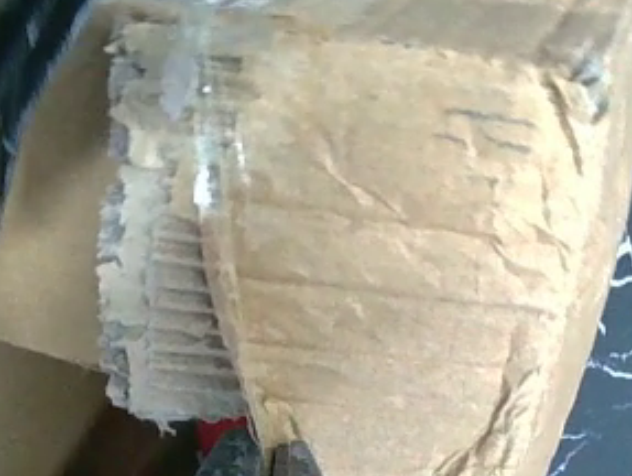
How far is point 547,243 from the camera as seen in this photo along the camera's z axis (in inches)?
4.67

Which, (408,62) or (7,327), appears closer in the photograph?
(408,62)

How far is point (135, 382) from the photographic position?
0.445 feet

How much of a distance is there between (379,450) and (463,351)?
2.2 cm

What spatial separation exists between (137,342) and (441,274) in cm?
4.8

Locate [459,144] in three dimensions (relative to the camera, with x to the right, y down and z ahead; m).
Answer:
(0.018, -0.012, 0.113)

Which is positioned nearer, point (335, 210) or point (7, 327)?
point (335, 210)

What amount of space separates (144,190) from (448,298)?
0.045 meters

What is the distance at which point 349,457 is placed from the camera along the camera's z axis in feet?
0.444

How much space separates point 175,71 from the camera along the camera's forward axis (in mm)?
113

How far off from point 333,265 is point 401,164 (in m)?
0.018

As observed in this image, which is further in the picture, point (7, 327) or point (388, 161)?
point (7, 327)

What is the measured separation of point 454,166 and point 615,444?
31.4 cm

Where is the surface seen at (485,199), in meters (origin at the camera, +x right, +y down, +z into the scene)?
(0.022, -0.005, 0.116)

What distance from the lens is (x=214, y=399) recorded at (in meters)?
0.135

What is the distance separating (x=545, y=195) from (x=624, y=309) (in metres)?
0.263

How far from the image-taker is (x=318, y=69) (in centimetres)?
11.0

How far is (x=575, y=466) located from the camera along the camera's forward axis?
1.291ft

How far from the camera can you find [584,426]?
0.384 meters

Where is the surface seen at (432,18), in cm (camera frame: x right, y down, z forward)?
(1.5, -2.8, 11.5)

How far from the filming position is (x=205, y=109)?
11.5 centimetres
